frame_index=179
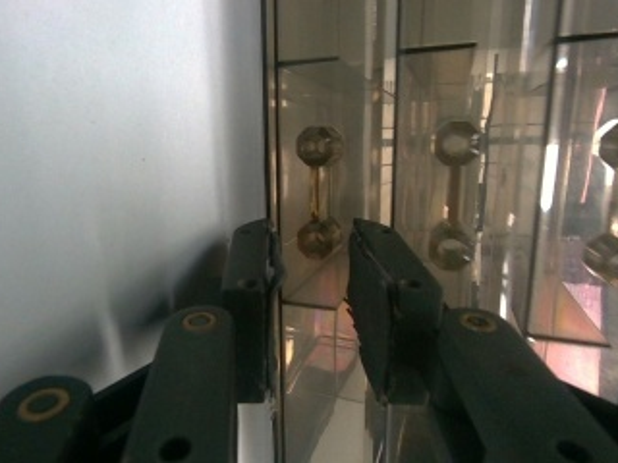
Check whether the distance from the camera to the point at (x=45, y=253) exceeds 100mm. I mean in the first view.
no
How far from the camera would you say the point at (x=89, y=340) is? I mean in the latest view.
71mm
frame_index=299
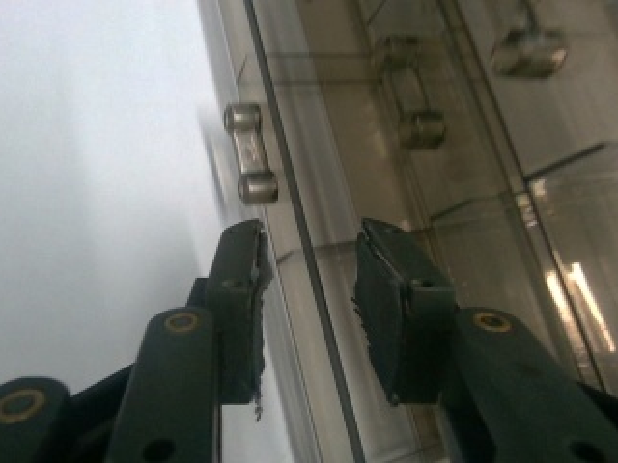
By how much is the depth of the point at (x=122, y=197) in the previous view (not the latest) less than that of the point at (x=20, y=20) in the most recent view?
61mm
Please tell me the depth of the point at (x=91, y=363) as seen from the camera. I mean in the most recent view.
124mm
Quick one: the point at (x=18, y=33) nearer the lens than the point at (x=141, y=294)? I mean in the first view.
yes
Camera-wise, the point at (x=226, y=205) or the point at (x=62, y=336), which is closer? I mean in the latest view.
the point at (x=62, y=336)
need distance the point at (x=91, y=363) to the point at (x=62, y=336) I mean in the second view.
12mm
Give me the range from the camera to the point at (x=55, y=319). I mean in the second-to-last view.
69mm
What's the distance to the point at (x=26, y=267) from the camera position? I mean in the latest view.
124mm
